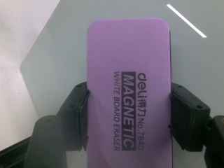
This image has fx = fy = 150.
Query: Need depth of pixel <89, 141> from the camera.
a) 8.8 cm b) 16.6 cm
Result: a)
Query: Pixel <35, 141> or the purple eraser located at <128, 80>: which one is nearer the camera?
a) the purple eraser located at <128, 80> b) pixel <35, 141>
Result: b)
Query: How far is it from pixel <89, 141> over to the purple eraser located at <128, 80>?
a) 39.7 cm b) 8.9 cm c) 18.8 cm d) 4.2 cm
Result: d)
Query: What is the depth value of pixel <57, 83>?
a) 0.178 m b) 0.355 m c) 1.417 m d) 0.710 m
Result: a)
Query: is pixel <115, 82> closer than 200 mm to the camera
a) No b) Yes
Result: b)
